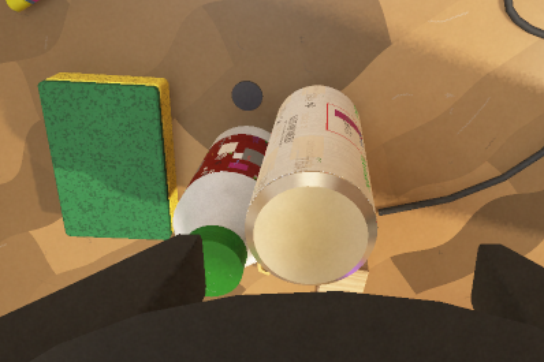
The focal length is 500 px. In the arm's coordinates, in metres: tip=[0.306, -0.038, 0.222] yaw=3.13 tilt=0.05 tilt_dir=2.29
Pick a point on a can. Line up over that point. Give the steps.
Can: at (313, 191)
Spot straight below the gripper: (333, 66)
Gap right in the image ≈ -0.008 m
Gap up in the image ≈ -0.017 m
Image right, in the arm's axes = (cos(yaw), sin(yaw)) = (cos(3.13), sin(3.13)) = (-1.000, 0.012)
Image up, in the arm's axes = (-sin(yaw), cos(yaw)) = (-0.012, -1.000)
Move = gap right × image right + gap up × image up = -0.008 × (-1.000, 0.012) + (-0.017) × (-0.012, -1.000) = (0.008, 0.017) m
New position = tip + move = (0.306, -0.038) + (0.008, 0.017) = (0.314, -0.021) m
Distance to move = √(0.008² + 0.017²) = 0.019 m
Lined up to begin with (within 0.02 m)? 0.019 < 0.02, so yes
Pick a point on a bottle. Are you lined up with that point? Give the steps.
Bottle: at (223, 205)
Spot straight below the gripper: (333, 66)
Gap right in the image ≈ -0.051 m
Gap up in the image ≈ -0.046 m
Image right, in the arm's axes = (cos(yaw), sin(yaw)) = (cos(3.13), sin(3.13)) = (-1.000, 0.012)
Image up, in the arm's axes = (-sin(yaw), cos(yaw)) = (-0.012, -1.000)
Move = gap right × image right + gap up × image up = -0.051 × (-1.000, 0.012) + (-0.046) × (-0.012, -1.000) = (0.052, 0.045) m
New position = tip + move = (0.306, -0.038) + (0.052, 0.045) = (0.358, 0.007) m
Distance to move = √(0.052² + 0.045²) = 0.069 m
Lined up (within 0.02 m)? 0.069 ≥ 0.02, so no
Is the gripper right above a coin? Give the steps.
Coin: at (246, 96)
Spot straight below the gripper: (333, 66)
Gap right in the image ≈ -0.054 m
Gap up in the image ≈ -0.020 m
Image right, in the arm's axes = (cos(yaw), sin(yaw)) = (cos(3.13), sin(3.13)) = (-1.000, 0.012)
Image up, in the arm's axes = (-sin(yaw), cos(yaw)) = (-0.012, -1.000)
Move = gap right × image right + gap up × image up = -0.054 × (-1.000, 0.012) + (-0.020) × (-0.012, -1.000) = (0.054, 0.019) m
New position = tip + move = (0.306, -0.038) + (0.054, 0.019) = (0.360, -0.019) m
Distance to move = √(0.054² + 0.019²) = 0.057 m
Lined up (within 0.02 m)? 0.057 ≥ 0.02, so no
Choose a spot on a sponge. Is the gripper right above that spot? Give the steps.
Sponge: at (111, 153)
Spot straight below the gripper: (333, 66)
Gap right in the image ≈ -0.131 m
Gap up in the image ≈ -0.050 m
Image right, in the arm's axes = (cos(yaw), sin(yaw)) = (cos(3.13), sin(3.13)) = (-1.000, 0.012)
Image up, in the arm's axes = (-sin(yaw), cos(yaw)) = (-0.012, -1.000)
Move = gap right × image right + gap up × image up = -0.131 × (-1.000, 0.012) + (-0.050) × (-0.012, -1.000) = (0.132, 0.048) m
New position = tip + move = (0.306, -0.038) + (0.132, 0.048) = (0.438, 0.010) m
Distance to move = √(0.132² + 0.048²) = 0.140 m
Lined up (within 0.02 m)? 0.140 ≥ 0.02, so no
